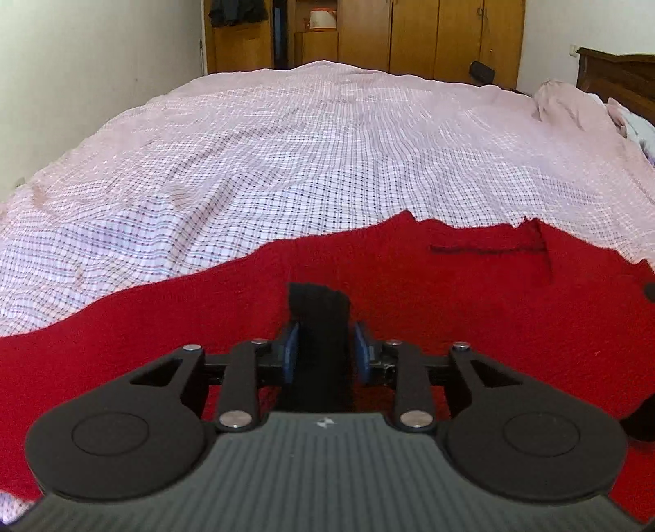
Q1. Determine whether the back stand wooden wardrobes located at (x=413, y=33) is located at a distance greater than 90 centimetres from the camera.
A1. yep

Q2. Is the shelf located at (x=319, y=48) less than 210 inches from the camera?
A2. yep

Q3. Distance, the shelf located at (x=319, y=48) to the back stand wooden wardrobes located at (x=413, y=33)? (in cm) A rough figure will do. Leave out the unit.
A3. 81

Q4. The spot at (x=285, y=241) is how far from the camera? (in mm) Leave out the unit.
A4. 228

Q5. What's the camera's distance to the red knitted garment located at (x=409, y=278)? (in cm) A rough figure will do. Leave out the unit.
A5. 21

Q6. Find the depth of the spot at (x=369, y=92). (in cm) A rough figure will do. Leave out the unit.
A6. 69

